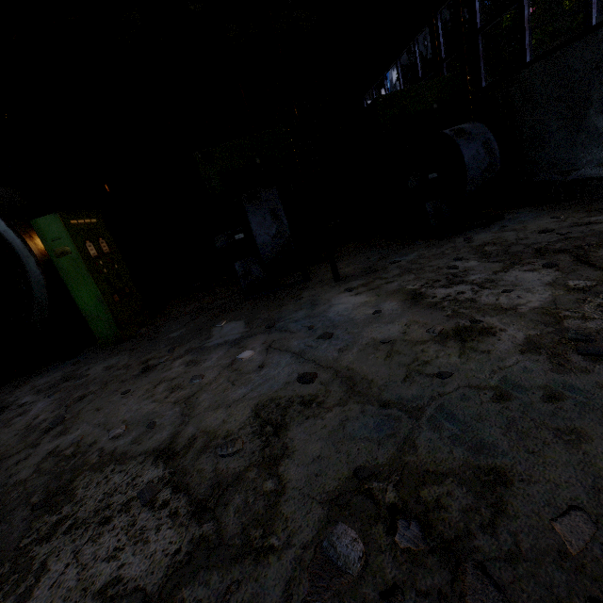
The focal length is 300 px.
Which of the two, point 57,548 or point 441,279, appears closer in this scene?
point 57,548

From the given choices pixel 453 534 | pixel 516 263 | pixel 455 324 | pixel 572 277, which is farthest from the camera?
pixel 516 263

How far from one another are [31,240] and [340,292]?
529cm

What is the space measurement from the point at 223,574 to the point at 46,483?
2005 mm

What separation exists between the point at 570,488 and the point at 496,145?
589cm

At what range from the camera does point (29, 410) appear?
3.99 meters

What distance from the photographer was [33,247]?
510cm

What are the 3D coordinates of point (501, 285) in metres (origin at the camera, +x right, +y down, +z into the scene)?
(2.25, -0.17, 3.38)

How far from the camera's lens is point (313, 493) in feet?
5.60

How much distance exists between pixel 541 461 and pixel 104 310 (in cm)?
625

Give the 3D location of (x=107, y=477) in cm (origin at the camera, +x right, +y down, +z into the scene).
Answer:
(-150, 136, 233)

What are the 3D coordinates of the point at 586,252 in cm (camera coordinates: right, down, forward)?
(334, -57, 353)

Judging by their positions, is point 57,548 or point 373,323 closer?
point 57,548

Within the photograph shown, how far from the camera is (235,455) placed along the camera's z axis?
7.07ft

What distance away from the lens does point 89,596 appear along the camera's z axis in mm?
1534

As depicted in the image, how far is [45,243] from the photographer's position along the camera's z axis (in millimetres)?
5055

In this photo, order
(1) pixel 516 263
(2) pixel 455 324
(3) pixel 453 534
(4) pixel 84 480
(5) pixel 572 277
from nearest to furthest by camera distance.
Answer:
(3) pixel 453 534, (4) pixel 84 480, (2) pixel 455 324, (5) pixel 572 277, (1) pixel 516 263

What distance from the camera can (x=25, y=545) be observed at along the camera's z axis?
1.95 meters

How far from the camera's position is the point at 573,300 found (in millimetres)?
2725

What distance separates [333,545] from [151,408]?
242 centimetres

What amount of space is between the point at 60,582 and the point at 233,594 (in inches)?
42.2

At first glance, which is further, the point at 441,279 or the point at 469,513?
the point at 441,279

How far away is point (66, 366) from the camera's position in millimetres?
5367
